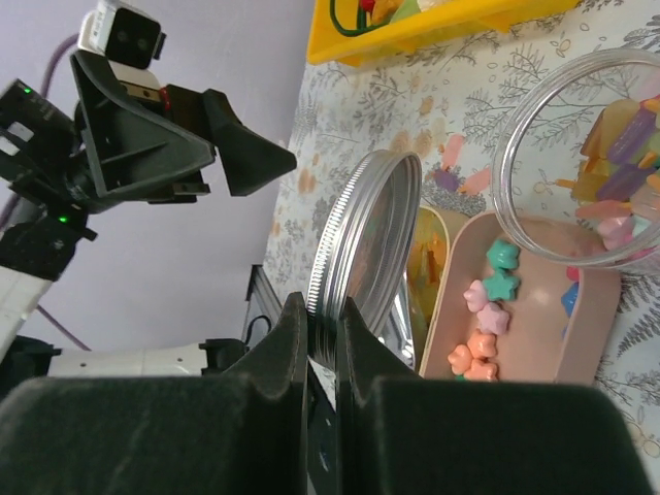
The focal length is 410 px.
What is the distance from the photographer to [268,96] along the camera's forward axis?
0.766 meters

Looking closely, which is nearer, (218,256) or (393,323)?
(393,323)

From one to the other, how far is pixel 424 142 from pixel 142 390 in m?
0.403

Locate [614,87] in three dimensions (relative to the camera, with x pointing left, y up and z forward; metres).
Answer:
(-0.171, 0.100, 0.242)

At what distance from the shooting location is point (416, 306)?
12.96 inches

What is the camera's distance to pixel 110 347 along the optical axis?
863 mm

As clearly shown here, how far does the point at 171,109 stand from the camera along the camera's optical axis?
33.4cm

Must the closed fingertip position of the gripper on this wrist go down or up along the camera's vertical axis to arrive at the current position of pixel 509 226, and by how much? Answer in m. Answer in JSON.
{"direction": "up", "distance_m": 0.031}

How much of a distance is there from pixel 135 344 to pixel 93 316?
0.113m

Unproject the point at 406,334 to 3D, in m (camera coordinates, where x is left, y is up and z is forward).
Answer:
(-0.061, -0.066, 0.323)

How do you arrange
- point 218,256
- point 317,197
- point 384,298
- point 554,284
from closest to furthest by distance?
point 384,298 → point 554,284 → point 317,197 → point 218,256

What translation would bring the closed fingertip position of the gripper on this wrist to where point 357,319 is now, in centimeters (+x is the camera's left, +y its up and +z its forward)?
(-0.9, 0.0, -3.5)

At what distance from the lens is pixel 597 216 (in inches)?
8.20

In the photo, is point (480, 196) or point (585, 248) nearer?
point (585, 248)

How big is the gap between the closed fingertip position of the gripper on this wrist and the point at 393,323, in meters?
0.203

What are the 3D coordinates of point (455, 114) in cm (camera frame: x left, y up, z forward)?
(-11.3, 12.4, 36.5)

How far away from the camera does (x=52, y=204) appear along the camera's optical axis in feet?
1.163

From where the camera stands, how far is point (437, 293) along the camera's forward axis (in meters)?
0.303

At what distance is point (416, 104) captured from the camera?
16.49 inches

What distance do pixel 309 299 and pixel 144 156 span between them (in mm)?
196

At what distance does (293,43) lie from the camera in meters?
0.741

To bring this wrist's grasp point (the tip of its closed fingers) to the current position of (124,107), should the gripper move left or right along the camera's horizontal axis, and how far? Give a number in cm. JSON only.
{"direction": "left", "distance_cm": 13.2}

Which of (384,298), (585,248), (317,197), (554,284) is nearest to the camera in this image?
(384,298)

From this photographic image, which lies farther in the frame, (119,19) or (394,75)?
(394,75)

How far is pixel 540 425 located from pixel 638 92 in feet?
0.902

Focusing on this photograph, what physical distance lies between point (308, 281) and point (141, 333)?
1.516 feet

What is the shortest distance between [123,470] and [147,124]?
274mm
